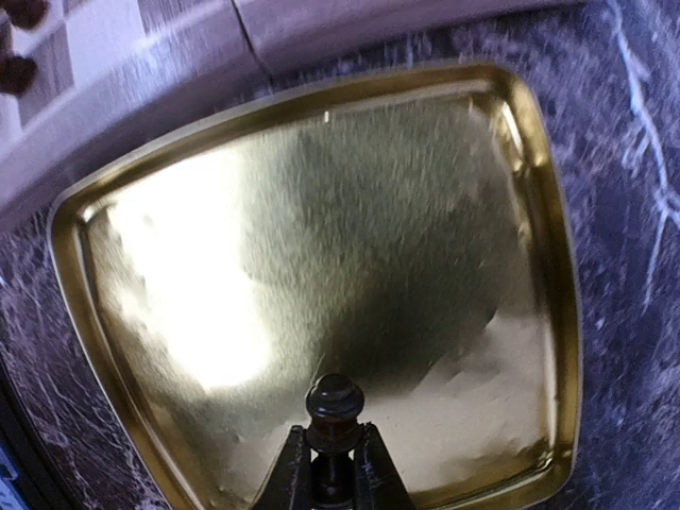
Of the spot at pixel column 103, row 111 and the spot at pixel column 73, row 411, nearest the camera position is the spot at pixel column 103, row 111.
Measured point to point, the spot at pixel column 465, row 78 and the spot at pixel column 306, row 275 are 83mm apart.
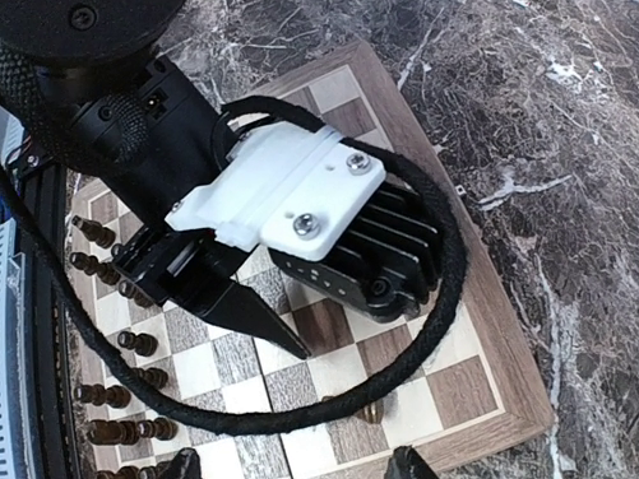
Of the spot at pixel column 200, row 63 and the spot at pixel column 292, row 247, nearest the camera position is the spot at pixel column 292, row 247.
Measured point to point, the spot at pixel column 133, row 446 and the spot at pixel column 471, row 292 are 232mm apart.
